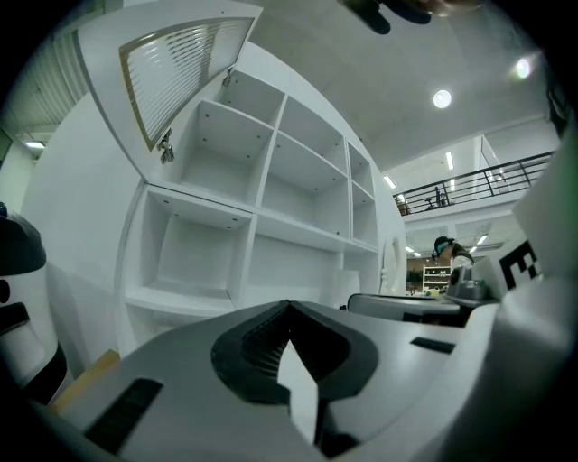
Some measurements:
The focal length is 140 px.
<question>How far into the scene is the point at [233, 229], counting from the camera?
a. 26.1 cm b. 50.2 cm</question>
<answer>b</answer>
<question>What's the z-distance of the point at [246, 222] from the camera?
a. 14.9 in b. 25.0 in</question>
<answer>a</answer>
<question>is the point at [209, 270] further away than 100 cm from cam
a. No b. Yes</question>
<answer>a</answer>
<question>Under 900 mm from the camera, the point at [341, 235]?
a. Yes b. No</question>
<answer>a</answer>
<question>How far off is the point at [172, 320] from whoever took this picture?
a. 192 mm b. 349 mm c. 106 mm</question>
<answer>b</answer>
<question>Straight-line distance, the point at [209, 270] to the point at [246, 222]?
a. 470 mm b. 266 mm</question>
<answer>b</answer>
